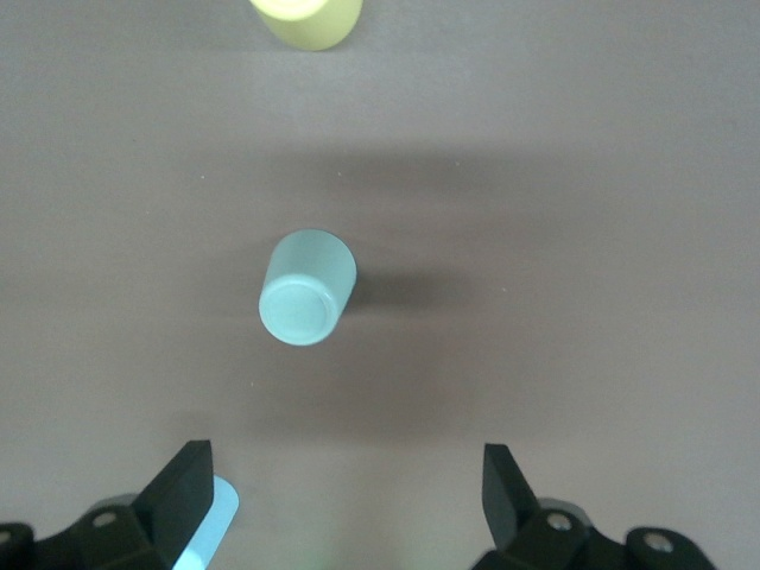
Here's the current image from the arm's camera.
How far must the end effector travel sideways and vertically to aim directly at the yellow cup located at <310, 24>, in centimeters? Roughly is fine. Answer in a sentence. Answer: It needs 3 cm to the left and 20 cm up.
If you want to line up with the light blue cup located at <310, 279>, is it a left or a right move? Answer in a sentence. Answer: It's left for the light blue cup located at <310, 279>.
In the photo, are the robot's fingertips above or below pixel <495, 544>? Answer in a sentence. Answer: In the photo, the robot's fingertips are above pixel <495, 544>.
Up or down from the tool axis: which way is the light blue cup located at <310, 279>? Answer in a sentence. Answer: In the gripper frame, pointing straight at the light blue cup located at <310, 279> requires the gripper to move up.
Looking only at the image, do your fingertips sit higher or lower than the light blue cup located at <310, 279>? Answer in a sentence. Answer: The fingertips are lower in the image.
